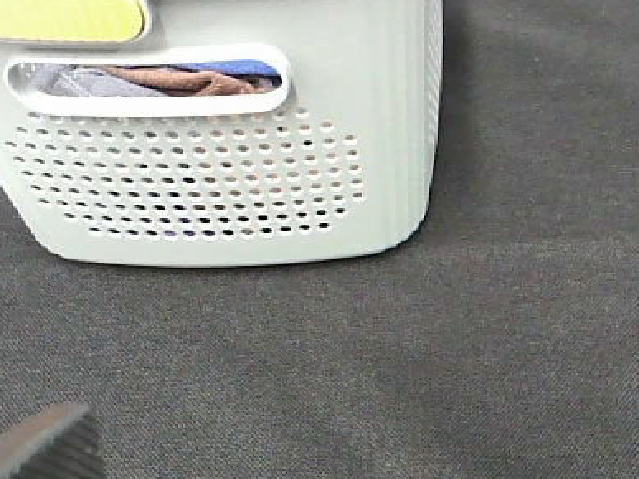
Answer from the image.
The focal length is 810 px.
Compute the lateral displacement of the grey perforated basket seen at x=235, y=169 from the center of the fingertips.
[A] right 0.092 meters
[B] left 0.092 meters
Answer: [B] left 0.092 meters
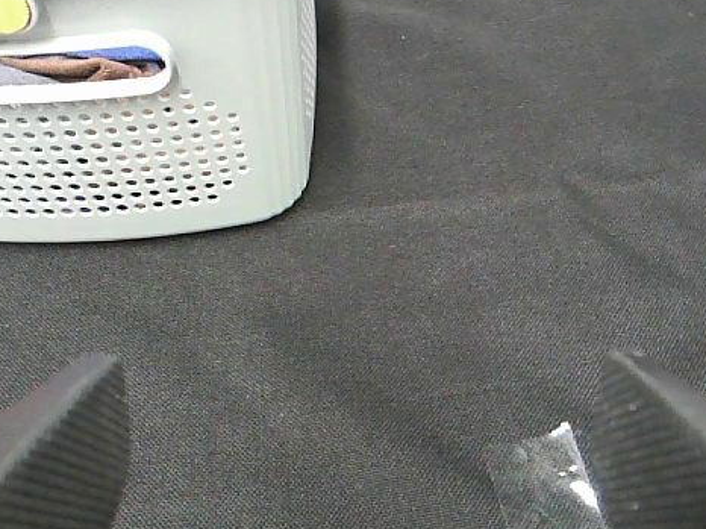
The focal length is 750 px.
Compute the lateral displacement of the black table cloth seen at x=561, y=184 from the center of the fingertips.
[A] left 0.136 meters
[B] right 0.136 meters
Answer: [B] right 0.136 meters
